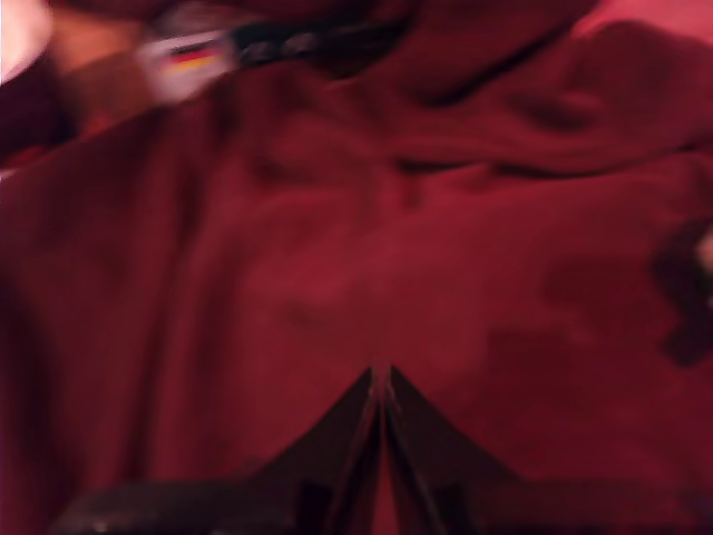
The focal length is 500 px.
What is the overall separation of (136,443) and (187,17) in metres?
0.21

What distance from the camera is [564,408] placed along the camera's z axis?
0.24m

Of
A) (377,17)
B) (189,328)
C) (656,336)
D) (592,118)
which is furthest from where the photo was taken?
(592,118)

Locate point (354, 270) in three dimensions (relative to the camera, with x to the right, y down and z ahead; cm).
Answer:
(-0.3, -0.1, 26.7)

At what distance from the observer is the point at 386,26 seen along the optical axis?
29.3 centimetres

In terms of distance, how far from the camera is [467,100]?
31.4 cm

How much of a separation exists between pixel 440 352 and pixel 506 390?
0.04m

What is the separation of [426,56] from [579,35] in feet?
0.32

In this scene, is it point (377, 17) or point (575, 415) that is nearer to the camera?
point (575, 415)

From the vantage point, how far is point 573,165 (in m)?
0.30

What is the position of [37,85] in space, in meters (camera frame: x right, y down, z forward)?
(-0.144, -0.084, 0.226)

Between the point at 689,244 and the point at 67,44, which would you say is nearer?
the point at 67,44

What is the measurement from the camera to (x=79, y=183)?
25.4cm

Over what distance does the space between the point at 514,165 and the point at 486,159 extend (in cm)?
1.7

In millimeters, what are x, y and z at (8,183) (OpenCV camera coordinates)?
(-173, -44, 249)

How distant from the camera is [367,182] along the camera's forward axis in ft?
0.96

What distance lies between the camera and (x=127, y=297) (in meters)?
0.24

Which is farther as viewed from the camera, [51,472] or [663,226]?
[663,226]

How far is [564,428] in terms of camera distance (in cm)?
23.8

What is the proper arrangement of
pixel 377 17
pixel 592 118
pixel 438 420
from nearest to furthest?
pixel 438 420, pixel 377 17, pixel 592 118

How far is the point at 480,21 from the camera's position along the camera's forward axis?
0.935 feet

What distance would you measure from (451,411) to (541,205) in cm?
13.4

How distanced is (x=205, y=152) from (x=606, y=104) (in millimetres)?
245
